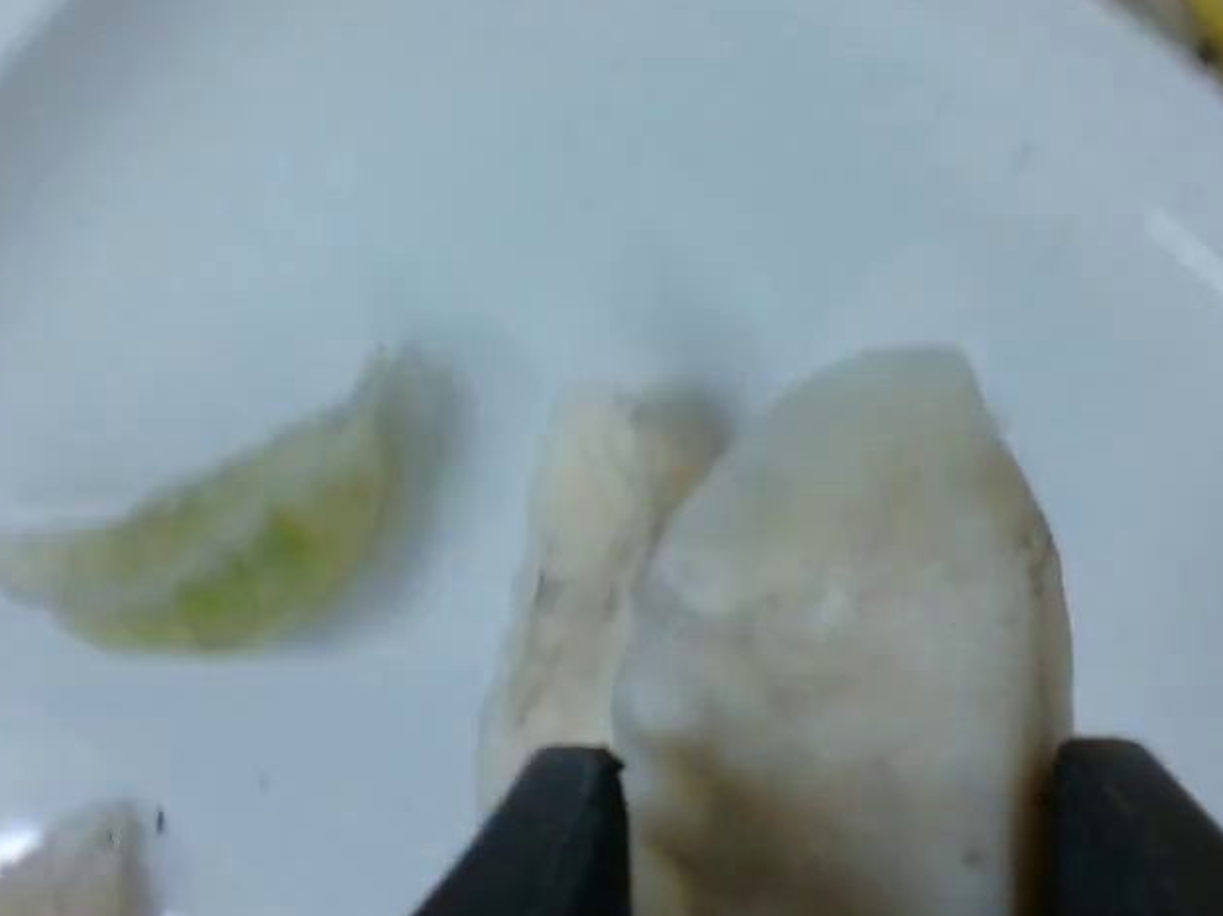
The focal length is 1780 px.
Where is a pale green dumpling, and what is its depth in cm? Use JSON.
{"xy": [225, 561], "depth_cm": 20.2}
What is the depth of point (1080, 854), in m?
0.10
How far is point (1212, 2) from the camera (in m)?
0.20
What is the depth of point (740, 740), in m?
0.11
